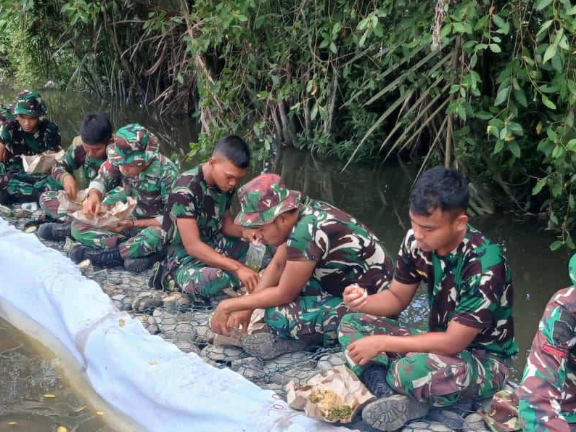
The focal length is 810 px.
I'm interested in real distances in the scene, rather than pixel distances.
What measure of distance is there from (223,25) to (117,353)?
2.68 meters

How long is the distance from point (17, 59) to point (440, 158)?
860 cm

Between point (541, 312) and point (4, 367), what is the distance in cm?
356

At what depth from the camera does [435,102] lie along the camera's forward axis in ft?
23.4

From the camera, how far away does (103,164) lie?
18.8 ft

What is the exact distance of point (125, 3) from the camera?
901 centimetres

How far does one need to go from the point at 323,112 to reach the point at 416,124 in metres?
0.89

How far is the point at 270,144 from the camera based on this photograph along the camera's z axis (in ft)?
22.5

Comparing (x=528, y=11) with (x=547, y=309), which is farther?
(x=528, y=11)

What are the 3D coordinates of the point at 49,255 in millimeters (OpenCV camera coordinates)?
(-1589, 266, 5311)

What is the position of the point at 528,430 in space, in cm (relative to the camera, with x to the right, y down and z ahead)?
(74, 66, 247)

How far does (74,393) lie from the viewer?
14.4ft

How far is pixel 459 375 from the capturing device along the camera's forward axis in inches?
126

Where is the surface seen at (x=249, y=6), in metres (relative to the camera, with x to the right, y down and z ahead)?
(-0.29, -1.52, 6.09)

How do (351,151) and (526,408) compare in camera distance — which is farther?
(351,151)

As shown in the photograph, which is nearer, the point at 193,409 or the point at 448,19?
the point at 193,409

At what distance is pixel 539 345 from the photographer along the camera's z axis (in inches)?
98.8

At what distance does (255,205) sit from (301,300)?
0.60 metres

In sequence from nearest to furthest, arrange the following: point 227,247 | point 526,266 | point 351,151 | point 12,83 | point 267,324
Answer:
point 267,324 < point 227,247 < point 526,266 < point 351,151 < point 12,83

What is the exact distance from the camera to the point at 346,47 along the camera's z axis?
23.7ft

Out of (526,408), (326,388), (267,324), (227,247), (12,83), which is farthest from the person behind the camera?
(12,83)

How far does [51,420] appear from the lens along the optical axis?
161 inches

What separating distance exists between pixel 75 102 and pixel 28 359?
10317mm
